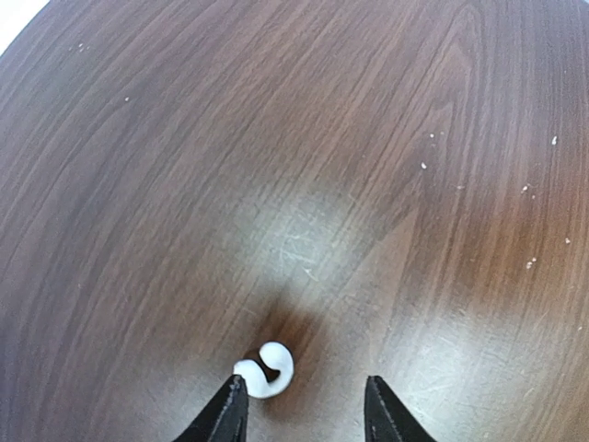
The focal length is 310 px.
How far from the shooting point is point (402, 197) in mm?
159

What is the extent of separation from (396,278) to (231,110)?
130 millimetres

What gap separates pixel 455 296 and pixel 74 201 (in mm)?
228

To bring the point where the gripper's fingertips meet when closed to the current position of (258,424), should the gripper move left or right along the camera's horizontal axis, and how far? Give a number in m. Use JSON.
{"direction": "left", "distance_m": 0.023}

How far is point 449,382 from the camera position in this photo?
0.455 ft

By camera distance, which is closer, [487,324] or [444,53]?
[487,324]

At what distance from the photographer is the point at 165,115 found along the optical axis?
167 mm

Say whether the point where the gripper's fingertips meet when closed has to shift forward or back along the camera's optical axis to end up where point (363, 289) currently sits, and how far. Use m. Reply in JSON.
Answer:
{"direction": "forward", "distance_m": 0.056}

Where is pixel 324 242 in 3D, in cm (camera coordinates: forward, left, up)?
(15.3, -1.1, -0.6)

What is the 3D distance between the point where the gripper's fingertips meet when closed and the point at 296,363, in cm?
4.9

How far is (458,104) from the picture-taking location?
0.572 feet

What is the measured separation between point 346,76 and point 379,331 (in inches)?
5.87

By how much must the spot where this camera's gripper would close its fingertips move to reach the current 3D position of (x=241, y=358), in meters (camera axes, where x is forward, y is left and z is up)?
(0.047, 0.031, -0.009)

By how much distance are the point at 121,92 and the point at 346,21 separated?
0.165 m

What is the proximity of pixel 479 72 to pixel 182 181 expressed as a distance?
217mm

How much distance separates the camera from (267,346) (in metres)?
0.140

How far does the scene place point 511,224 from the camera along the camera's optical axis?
158mm

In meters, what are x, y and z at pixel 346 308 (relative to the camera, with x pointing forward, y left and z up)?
(0.147, -0.021, -0.038)

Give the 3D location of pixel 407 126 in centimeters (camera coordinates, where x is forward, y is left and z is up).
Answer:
(16.9, -6.2, 6.1)

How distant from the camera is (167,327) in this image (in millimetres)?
142

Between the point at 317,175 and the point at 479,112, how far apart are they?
0.122 meters

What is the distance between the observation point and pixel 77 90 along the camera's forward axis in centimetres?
17.3

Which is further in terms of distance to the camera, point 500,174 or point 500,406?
point 500,174

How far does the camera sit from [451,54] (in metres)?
0.185
